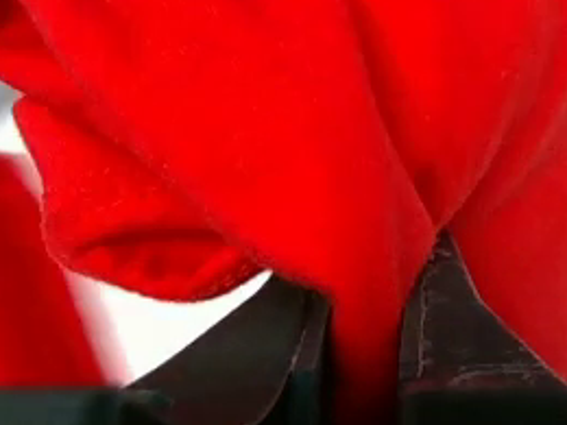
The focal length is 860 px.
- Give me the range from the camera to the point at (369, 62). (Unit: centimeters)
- It's 12.8 centimeters away.
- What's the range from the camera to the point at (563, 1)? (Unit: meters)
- 0.154 meters.
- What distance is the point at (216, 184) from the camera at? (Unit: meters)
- I'd say 0.114 meters.
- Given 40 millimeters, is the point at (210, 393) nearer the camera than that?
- no
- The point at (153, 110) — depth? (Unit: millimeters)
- Close to 117 millimeters.
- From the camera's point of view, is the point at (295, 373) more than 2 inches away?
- yes
